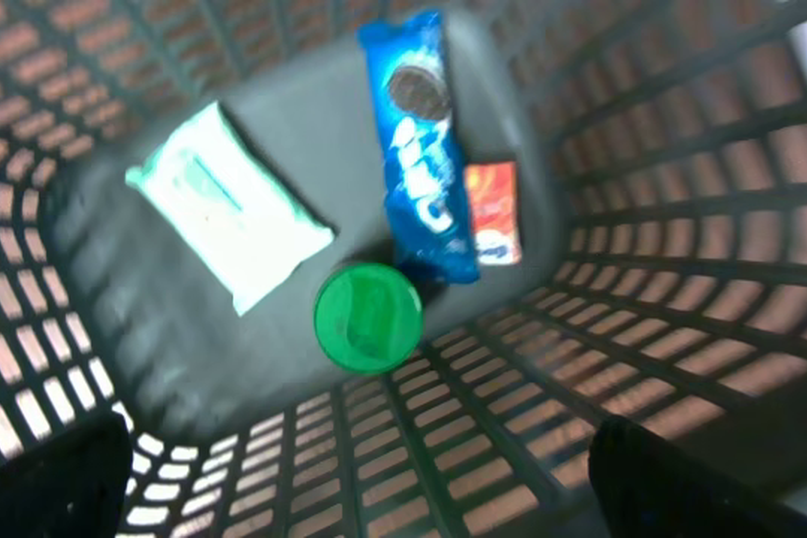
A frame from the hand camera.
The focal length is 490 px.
How far should I advance the hand so its fingertips are level with the blue biscuit packet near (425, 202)?
Answer:
0.255 m
What's the camera's distance to the green lid?
Answer:
0.287 m
For alignment with the blue biscuit packet, would you move the gripper left or right?
Answer:
right
How far sideways must you move the gripper to be aligned with the green lid?
Answer:
0.008 m to the right
